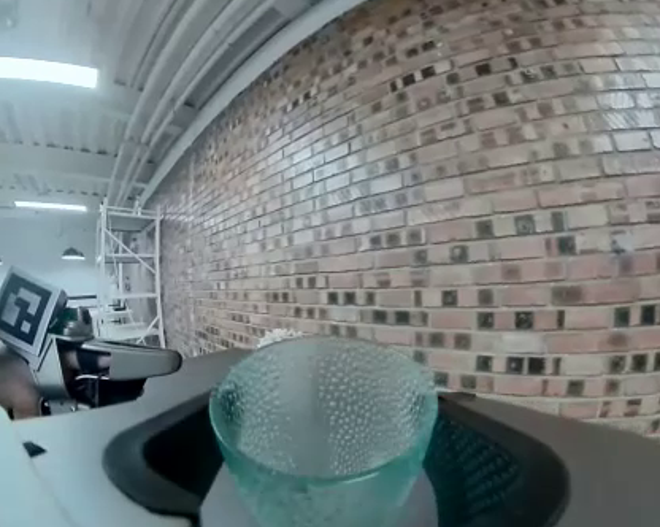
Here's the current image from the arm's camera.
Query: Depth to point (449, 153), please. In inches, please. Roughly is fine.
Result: ~24 in
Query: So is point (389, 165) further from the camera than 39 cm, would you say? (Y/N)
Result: Y
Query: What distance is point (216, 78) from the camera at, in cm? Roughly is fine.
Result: ~168 cm
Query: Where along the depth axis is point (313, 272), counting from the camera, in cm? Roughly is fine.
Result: ~92 cm
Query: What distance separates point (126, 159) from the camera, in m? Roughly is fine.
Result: ~2.11 m
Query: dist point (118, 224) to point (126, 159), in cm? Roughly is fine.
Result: ~75 cm
